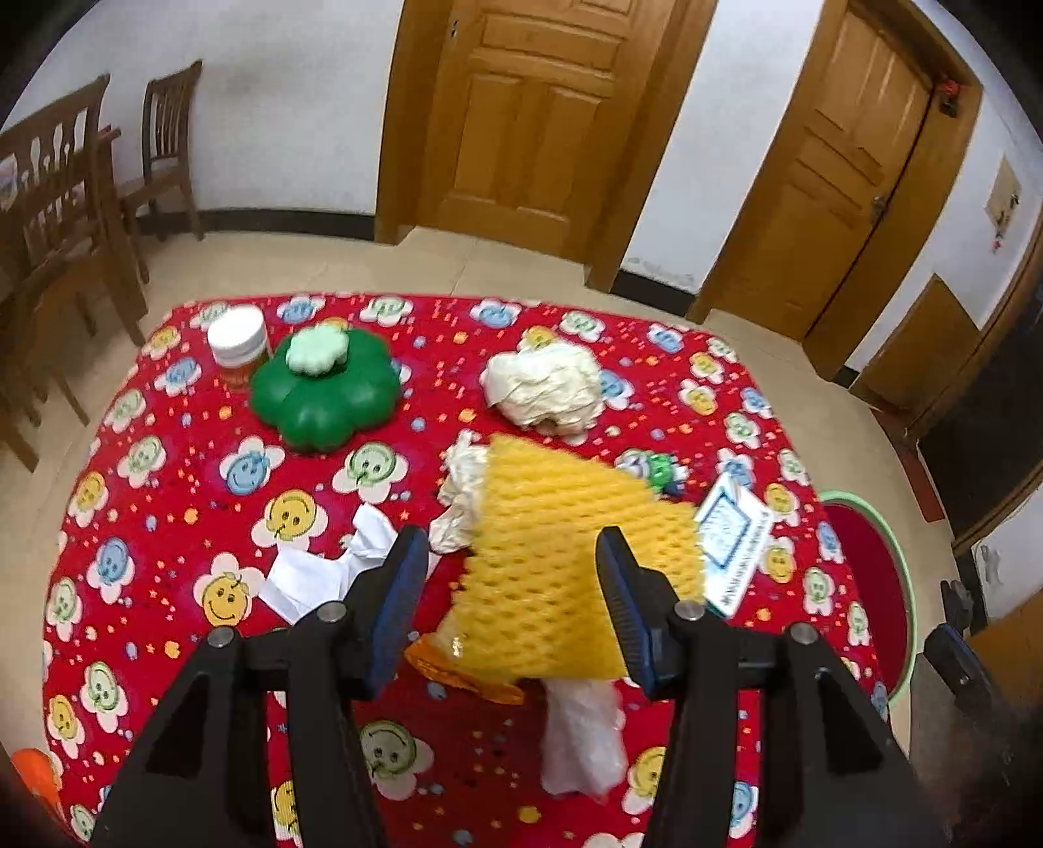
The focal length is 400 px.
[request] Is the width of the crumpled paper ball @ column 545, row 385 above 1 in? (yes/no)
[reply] yes
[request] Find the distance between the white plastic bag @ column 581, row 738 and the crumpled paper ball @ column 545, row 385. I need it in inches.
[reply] 6.8 in
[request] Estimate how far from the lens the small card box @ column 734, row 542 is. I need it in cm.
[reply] 19.9 cm
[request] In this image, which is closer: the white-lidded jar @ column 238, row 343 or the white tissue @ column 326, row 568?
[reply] the white tissue
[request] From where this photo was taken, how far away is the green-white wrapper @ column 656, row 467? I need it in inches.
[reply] 9.0 in
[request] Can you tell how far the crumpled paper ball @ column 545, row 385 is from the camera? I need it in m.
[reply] 0.217 m
